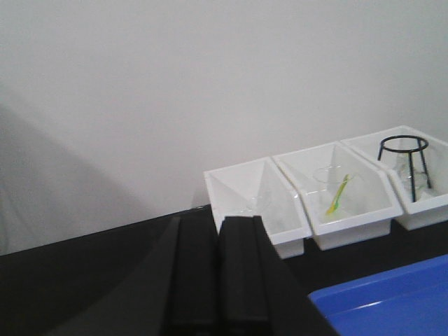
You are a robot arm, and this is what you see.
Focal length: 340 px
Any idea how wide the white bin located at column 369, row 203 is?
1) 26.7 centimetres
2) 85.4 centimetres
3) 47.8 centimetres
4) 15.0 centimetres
4
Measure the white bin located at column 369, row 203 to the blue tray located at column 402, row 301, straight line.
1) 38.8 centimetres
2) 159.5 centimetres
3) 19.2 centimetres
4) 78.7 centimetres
3
